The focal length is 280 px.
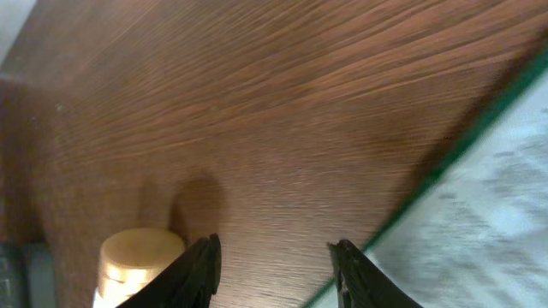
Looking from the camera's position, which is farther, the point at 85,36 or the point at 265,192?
the point at 85,36

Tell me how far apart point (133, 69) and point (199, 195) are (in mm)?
128

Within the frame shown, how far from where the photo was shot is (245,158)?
5.99 inches

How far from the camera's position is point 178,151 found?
19.0 cm

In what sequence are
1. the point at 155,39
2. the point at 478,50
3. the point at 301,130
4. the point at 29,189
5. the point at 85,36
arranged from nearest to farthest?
the point at 478,50, the point at 301,130, the point at 155,39, the point at 85,36, the point at 29,189

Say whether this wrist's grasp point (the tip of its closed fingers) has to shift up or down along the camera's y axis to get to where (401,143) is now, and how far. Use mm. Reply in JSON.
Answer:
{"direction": "up", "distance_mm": 38}

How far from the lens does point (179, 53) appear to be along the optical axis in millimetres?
188

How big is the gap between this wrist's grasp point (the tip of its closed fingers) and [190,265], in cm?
3.1

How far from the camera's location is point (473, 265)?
0.297ft

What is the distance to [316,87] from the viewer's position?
12.5 cm

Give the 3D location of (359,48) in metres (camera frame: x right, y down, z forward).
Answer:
(0.036, -0.043, 0.112)

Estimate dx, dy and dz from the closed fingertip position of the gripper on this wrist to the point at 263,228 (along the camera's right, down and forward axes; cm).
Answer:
(-0.4, 0.5, 5.1)

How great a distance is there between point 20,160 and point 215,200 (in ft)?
1.646

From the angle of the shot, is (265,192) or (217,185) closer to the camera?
(265,192)

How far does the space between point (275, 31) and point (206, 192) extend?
0.102 meters

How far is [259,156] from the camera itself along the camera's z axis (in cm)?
14.6

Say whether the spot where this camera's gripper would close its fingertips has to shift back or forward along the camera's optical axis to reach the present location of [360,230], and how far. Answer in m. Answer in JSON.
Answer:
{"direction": "forward", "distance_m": 0.019}

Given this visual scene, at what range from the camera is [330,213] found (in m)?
0.122

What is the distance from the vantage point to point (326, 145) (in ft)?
0.401

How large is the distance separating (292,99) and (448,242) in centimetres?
8.5

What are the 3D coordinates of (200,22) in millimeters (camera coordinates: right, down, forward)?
(-44, -82, 173)

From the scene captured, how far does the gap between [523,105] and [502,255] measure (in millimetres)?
46

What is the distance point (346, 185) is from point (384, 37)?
60 mm

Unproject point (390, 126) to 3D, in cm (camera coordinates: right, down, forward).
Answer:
(4.5, -1.0, 10.6)

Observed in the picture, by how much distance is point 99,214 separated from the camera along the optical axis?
0.275 metres

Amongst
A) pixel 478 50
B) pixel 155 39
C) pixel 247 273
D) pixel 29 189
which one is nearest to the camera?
pixel 478 50
